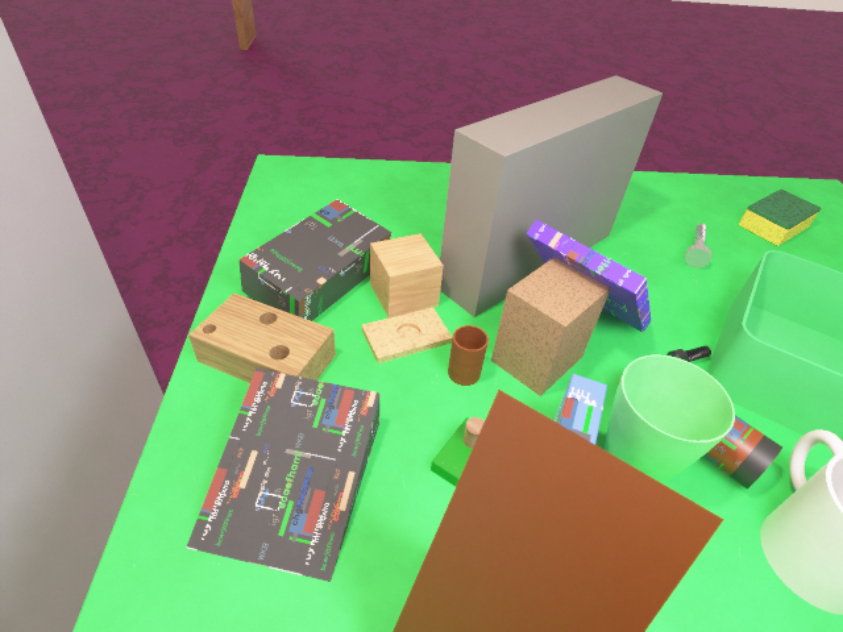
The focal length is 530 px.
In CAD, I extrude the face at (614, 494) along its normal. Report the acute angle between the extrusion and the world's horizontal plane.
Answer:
25°
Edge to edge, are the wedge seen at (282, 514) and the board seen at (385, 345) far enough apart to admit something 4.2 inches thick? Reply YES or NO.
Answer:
NO
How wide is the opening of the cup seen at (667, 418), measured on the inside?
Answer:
3.0 inches
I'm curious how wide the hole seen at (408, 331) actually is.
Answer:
0.9 inches
